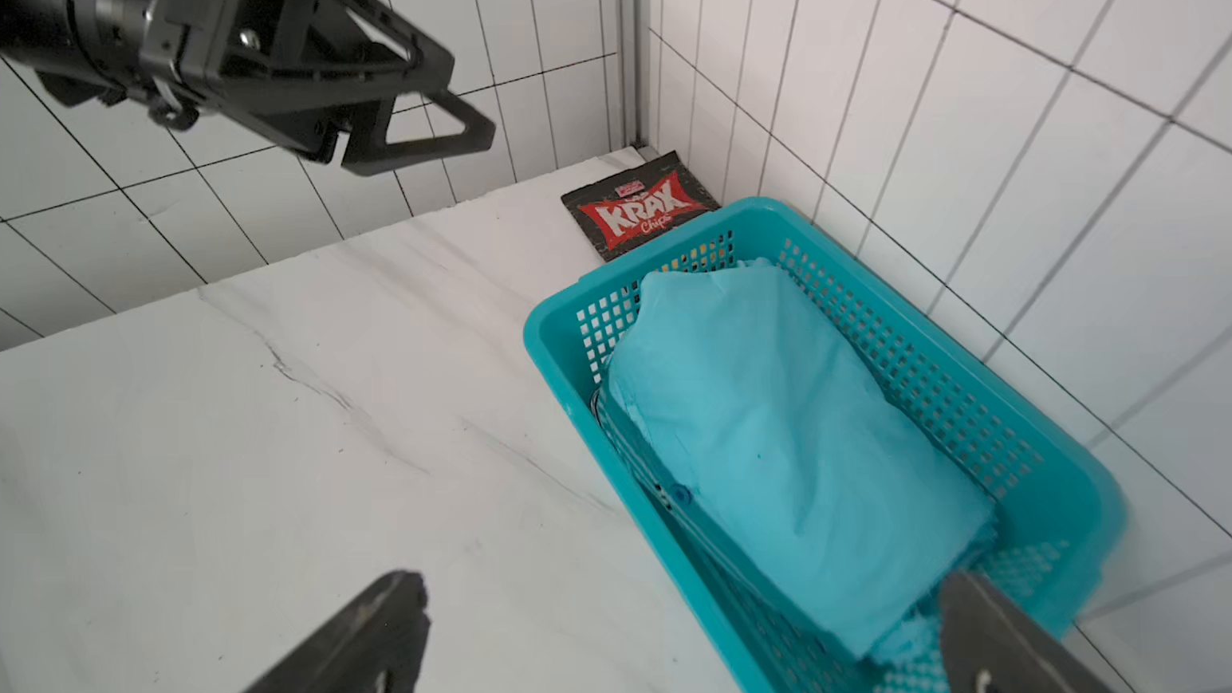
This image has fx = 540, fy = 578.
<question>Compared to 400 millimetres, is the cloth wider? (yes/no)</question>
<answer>no</answer>
